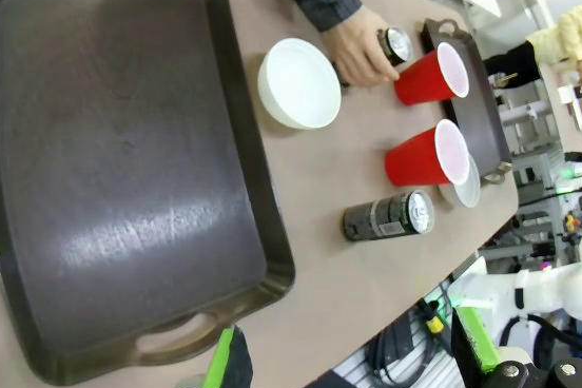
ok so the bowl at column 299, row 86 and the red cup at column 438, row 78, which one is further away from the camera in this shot That would be the red cup.
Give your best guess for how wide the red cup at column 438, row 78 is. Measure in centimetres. roughly 8.1 centimetres
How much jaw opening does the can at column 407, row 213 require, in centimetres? That'd be about 4.7 centimetres.
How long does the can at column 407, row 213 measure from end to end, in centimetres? Estimated 11.9 centimetres.
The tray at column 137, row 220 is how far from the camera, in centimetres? The tray at column 137, row 220 sits about 31.8 centimetres away.
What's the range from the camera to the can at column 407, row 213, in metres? It's about 0.423 metres away.
